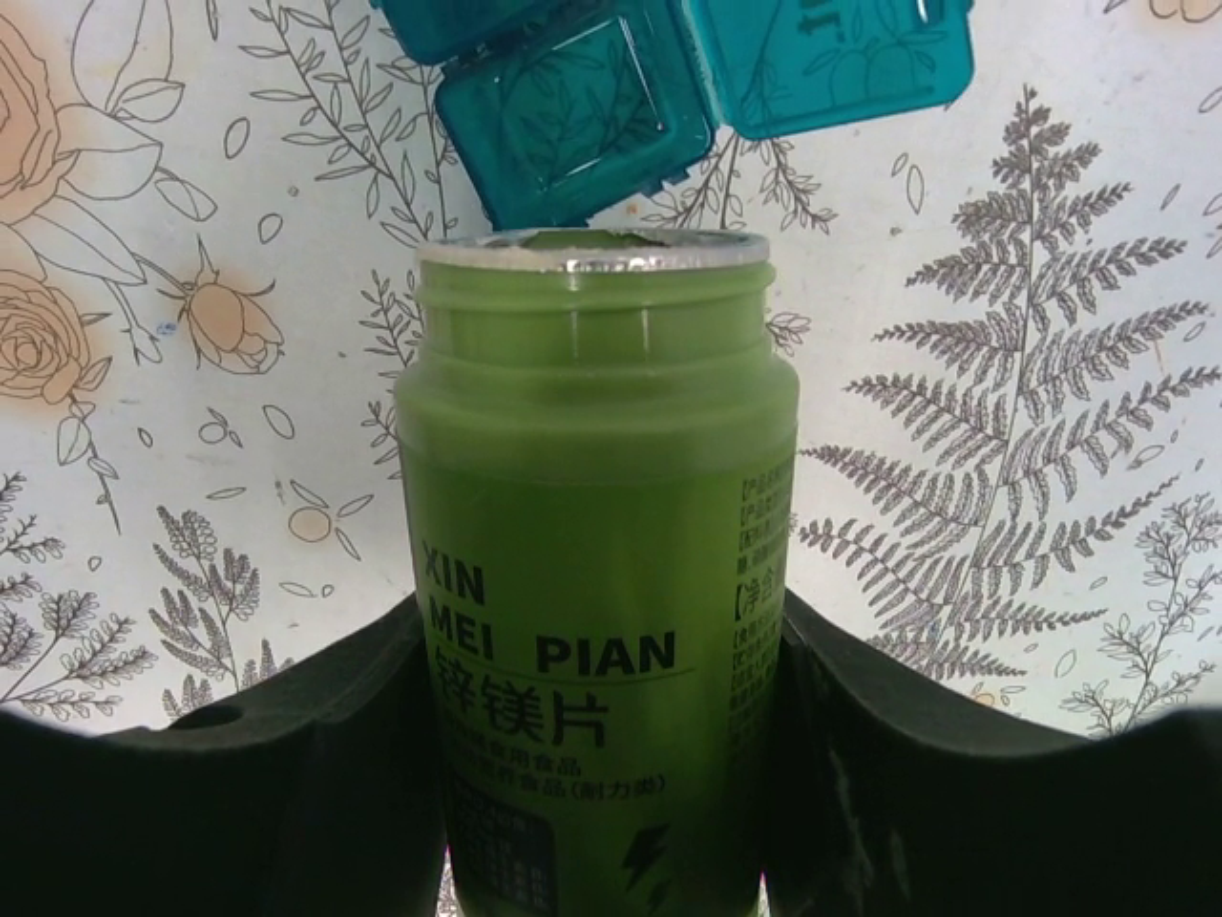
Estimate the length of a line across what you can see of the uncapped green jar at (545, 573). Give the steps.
Real span ≈ 4.4 cm
Endpoints: (415, 573), (783, 573)
Apparent span = 783 - 415 = 368 px
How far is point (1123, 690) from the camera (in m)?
0.228
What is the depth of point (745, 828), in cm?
9.9
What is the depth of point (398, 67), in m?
0.127
